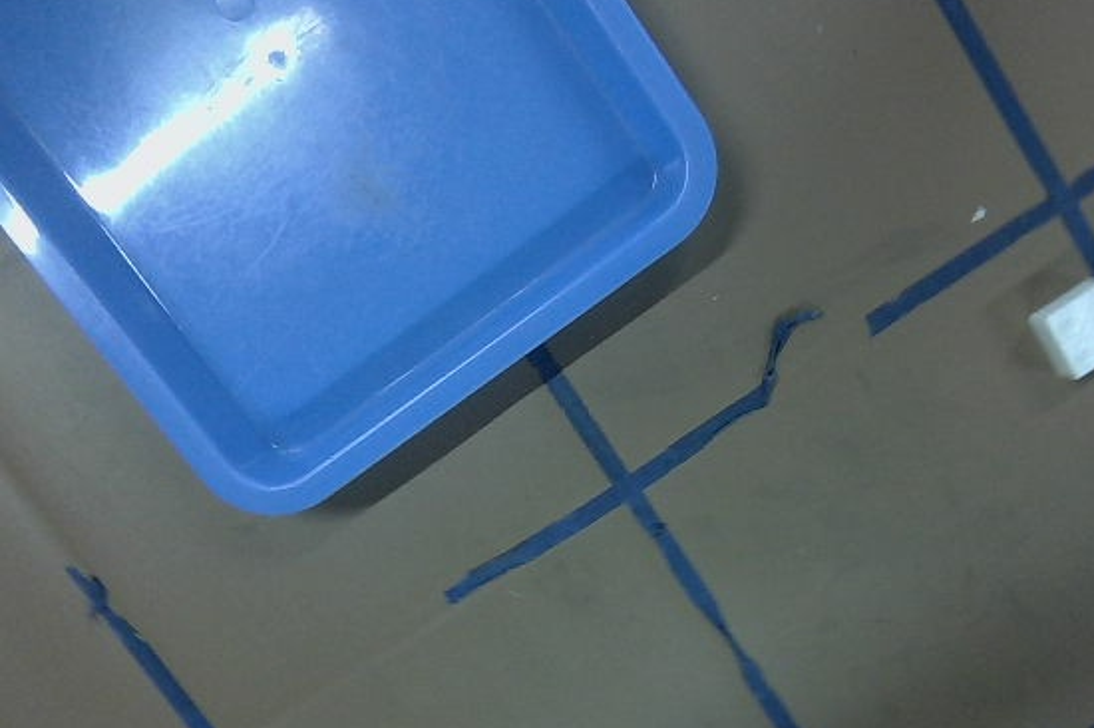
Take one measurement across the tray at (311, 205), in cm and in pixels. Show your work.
True span ≈ 27.3 cm
Edge pixels: (22, 249), (667, 249)
Span in the image = 667 - 22 = 645 px
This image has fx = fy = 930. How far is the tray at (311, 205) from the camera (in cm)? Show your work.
Depth = focal length · true span / span in the image = 930 · 27.3 / 645 = 39.4 cm
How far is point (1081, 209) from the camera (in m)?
0.427
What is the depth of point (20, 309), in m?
0.423
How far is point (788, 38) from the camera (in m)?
0.413
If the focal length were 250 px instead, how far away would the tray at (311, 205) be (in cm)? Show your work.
Depth = focal length · true span / span in the image = 250 · 27.3 / 645 = 10.6 cm
